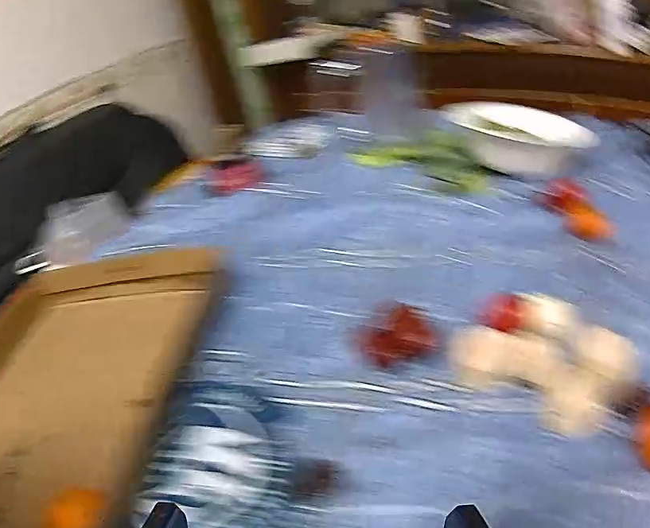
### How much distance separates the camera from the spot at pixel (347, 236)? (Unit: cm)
approximately 43.7 centimeters

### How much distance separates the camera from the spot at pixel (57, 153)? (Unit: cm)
approximately 120.1 centimeters

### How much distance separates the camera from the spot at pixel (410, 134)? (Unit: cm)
approximately 59.0 centimeters

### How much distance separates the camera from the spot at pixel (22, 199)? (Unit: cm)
approximately 110.8 centimeters

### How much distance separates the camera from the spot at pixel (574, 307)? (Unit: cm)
approximately 30.1 centimeters

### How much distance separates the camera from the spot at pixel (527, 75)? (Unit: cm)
approximately 94.7 centimeters

